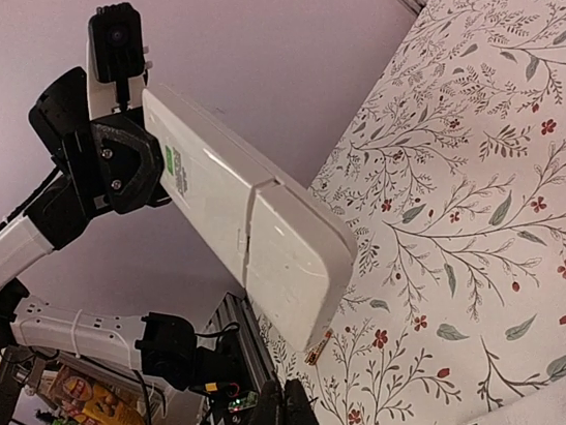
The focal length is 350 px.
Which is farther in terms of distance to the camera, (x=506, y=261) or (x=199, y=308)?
(x=199, y=308)

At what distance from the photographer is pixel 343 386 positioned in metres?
0.31

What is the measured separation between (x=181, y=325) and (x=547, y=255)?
0.43 meters

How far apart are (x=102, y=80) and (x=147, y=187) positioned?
0.09 meters

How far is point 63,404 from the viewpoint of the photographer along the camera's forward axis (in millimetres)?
583

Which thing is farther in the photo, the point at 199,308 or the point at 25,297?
the point at 199,308

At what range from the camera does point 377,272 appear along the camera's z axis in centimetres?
36.2

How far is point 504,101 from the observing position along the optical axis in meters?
0.31

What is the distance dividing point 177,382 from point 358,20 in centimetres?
71.2

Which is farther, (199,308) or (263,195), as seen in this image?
(199,308)

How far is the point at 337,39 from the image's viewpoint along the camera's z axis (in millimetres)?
627

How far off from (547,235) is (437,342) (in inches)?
4.77

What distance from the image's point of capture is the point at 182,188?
16.1cm

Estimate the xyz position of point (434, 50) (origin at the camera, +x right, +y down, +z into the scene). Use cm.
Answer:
(23.8, -25.5, 48.1)

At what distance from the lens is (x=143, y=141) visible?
0.17 metres

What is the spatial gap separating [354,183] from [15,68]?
61.7 cm

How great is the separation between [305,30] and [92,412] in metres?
0.88

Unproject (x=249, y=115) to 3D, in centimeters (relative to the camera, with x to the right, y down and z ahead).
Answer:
(-5.9, -17.5, 61.7)

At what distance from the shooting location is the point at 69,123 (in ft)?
0.86

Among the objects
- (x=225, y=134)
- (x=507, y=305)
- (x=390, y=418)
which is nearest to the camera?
(x=225, y=134)

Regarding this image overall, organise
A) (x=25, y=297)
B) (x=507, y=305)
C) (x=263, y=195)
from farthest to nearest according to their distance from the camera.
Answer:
(x=25, y=297), (x=507, y=305), (x=263, y=195)

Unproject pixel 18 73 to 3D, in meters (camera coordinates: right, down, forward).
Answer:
(-0.469, -0.247, 0.470)

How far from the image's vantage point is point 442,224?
0.32 m
